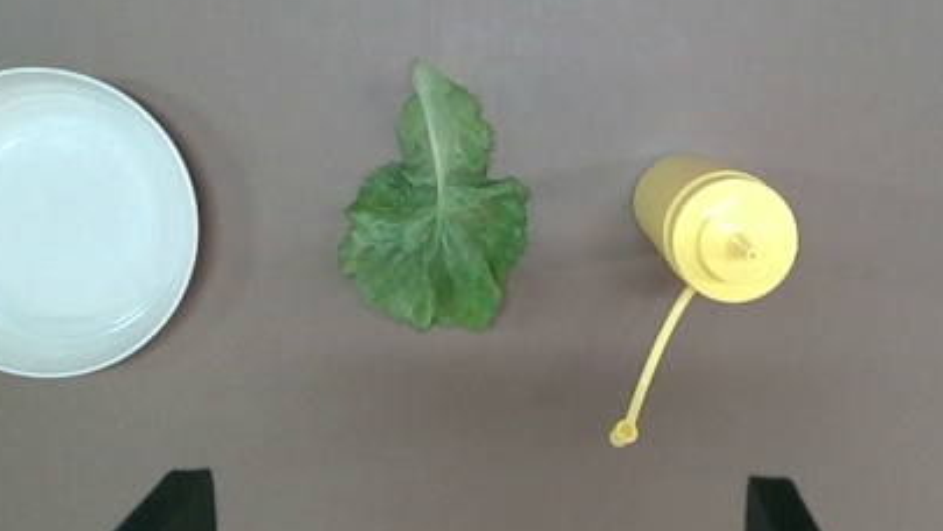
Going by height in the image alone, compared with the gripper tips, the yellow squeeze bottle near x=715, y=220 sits higher.
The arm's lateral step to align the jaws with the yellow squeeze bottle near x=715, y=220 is 3.6 in to the right.
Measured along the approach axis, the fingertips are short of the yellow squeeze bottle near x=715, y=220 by 10.4 in.
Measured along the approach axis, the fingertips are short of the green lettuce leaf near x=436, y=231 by 16.5 in.
